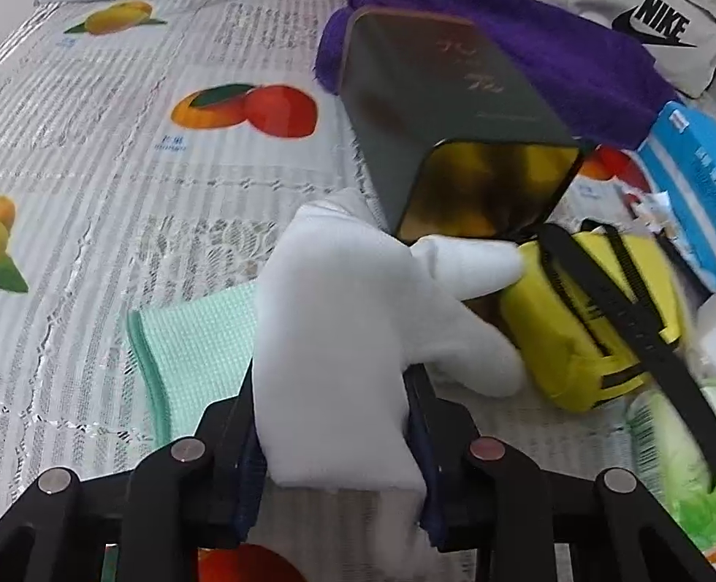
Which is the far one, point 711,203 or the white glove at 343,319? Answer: point 711,203
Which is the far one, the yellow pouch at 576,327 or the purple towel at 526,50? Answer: the purple towel
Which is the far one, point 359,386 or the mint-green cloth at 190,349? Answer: the mint-green cloth at 190,349
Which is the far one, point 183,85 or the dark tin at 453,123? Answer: point 183,85
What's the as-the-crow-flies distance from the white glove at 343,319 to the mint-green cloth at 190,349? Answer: approximately 6.8 cm
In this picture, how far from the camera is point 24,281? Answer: approximately 14.9 cm
